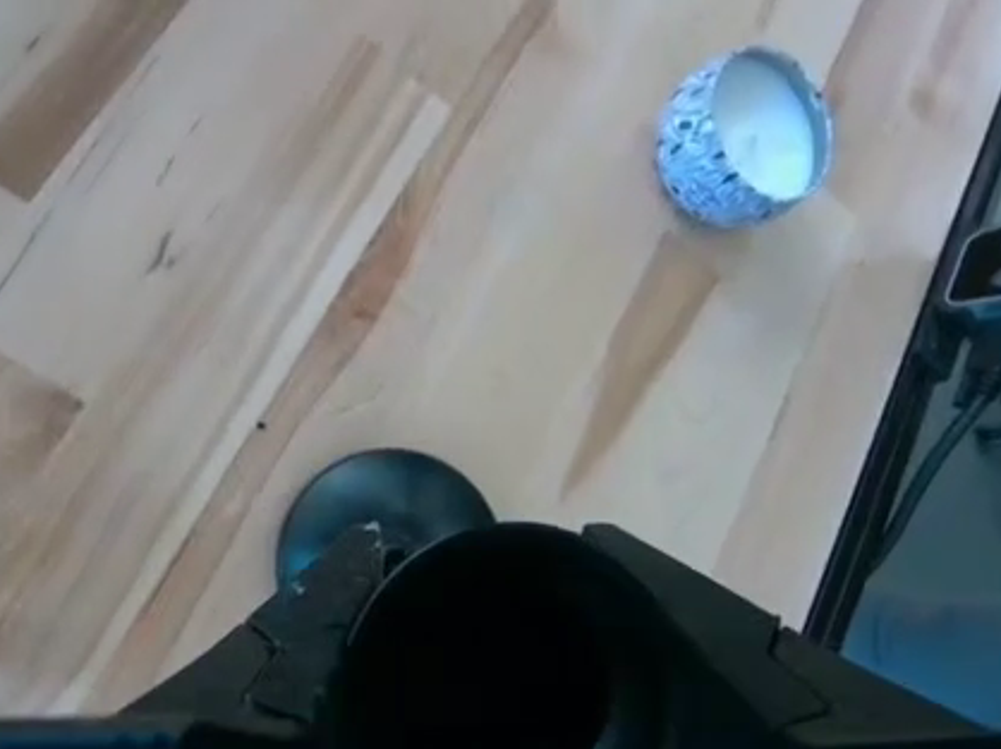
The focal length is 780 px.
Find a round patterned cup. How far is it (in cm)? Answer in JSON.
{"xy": [748, 137], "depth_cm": 29.1}
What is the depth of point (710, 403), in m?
0.310
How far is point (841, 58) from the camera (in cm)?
35.1
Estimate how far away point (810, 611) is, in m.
0.323
